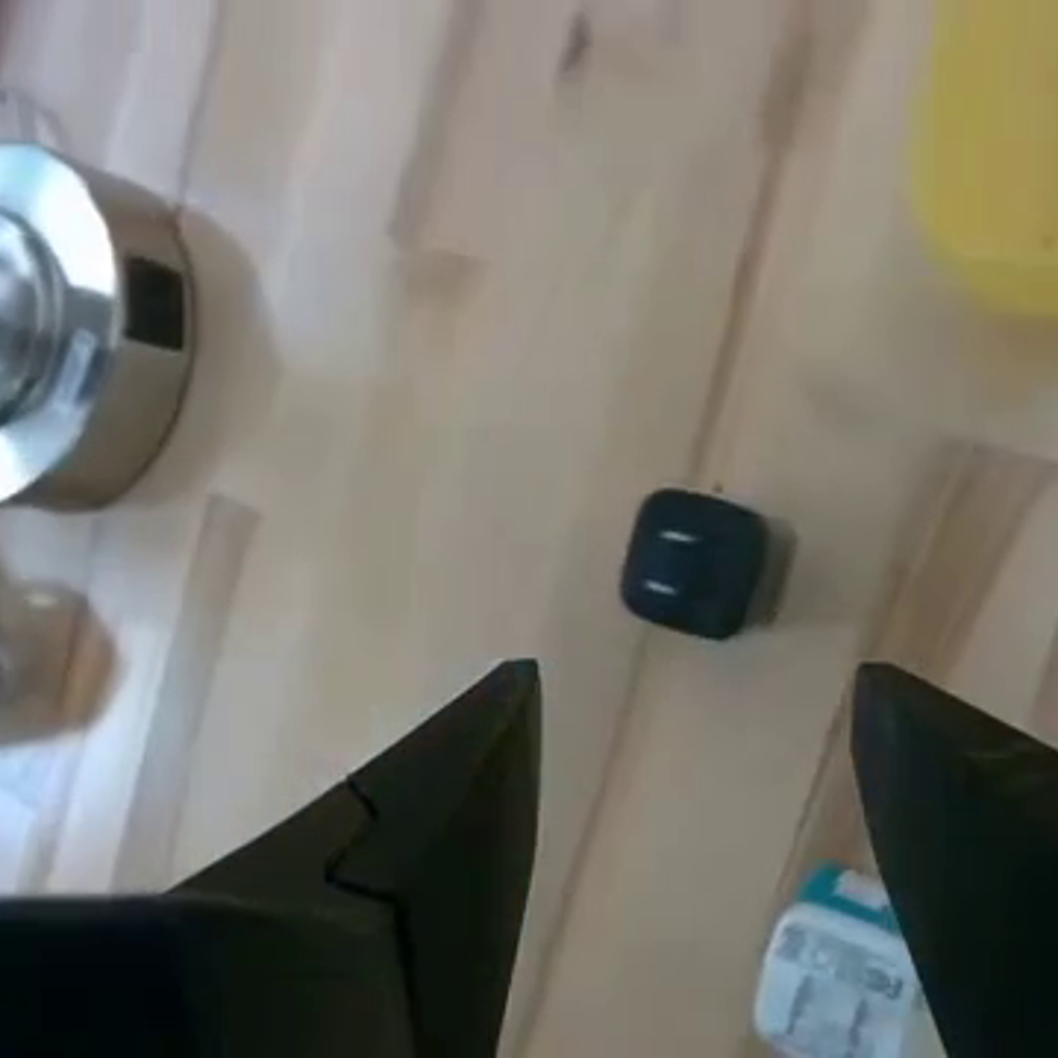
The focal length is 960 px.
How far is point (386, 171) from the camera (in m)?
0.303
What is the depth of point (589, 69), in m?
0.279
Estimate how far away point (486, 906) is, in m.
0.078
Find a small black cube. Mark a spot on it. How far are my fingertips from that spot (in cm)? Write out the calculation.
Where the fingertips would meet: pixel (702, 704), depth ≈ 11.0 cm
Small black cube: pixel (700, 565), depth ≈ 21.9 cm
Forward = object depth − fingertip depth = 21.9 − 11.0 = 10.9 cm
Right of the fingertips ≈ 1.0 cm
Down from the fingertips ≈ -1.3 cm
Distance = √(forward² + right² + down²) = √(10.9² + 1.0² + (-1.3)²) = 11.0 cm
